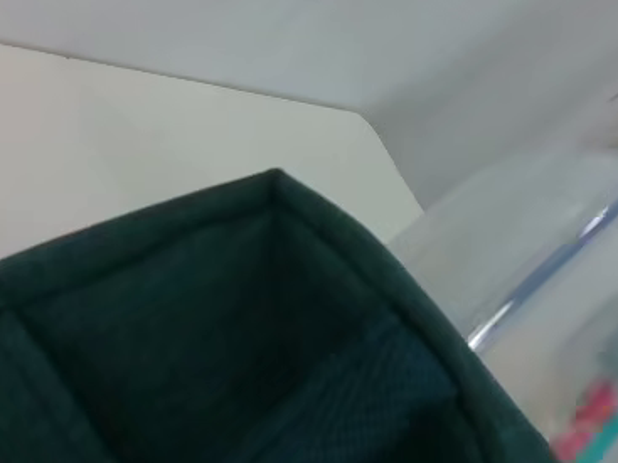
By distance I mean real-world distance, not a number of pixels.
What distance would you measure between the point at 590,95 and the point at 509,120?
13.6 centimetres

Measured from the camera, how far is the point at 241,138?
2.186 ft

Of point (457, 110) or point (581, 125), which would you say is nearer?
point (457, 110)

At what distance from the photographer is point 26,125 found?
490mm

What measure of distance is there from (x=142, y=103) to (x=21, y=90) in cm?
9.9

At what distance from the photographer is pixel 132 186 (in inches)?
21.02

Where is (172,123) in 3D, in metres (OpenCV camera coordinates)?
(-0.081, -0.064, 0.604)

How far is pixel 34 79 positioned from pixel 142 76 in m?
0.099

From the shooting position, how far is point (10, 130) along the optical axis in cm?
47.8

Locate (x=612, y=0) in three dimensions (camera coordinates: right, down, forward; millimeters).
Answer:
(267, -204, 911)

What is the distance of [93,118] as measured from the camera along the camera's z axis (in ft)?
1.771

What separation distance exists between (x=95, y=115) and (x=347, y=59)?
0.820ft

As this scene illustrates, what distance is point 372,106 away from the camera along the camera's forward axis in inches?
33.74

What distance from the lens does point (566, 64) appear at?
102.7 centimetres

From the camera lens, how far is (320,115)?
2.623 ft

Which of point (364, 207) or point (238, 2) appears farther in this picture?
point (364, 207)

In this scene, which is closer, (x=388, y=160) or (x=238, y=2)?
(x=238, y=2)
